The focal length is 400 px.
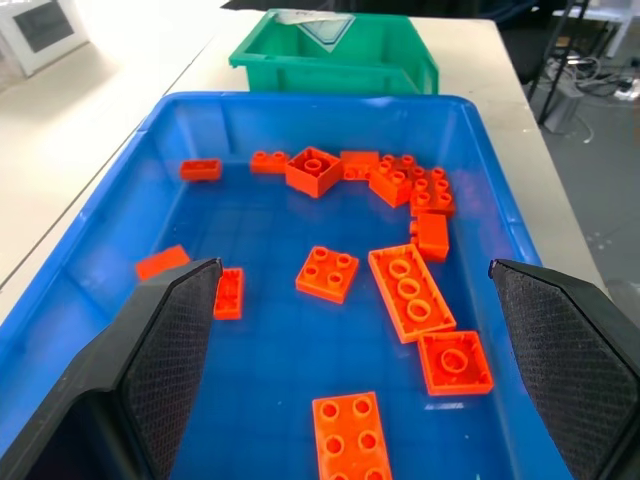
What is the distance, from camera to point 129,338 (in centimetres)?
6.2

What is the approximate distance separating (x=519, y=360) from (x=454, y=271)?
16.0 cm

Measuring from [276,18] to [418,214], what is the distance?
262mm

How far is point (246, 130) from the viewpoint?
12.31 inches

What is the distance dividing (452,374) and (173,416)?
0.15m

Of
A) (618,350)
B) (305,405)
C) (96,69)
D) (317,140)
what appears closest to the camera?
(618,350)

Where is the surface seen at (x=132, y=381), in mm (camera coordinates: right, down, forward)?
(-28, 21, 58)

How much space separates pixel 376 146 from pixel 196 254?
16.2cm

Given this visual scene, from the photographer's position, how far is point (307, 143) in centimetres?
31.8

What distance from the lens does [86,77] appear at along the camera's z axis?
1.613ft

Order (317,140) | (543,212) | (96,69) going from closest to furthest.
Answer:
(543,212) → (317,140) → (96,69)

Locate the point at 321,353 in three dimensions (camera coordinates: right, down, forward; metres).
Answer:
(0.001, 0.060, 0.213)

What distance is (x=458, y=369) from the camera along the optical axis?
0.19 metres

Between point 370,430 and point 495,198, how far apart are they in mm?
131

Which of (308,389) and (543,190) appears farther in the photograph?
(543,190)

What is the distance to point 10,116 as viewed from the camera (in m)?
0.42

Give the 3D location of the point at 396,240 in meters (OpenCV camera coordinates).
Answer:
(0.051, -0.001, 0.265)

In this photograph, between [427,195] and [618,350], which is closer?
[618,350]

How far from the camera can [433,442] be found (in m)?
0.18

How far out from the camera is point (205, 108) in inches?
11.87

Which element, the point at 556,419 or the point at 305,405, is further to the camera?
the point at 305,405

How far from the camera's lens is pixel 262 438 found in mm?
186

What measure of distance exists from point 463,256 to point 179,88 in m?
0.38
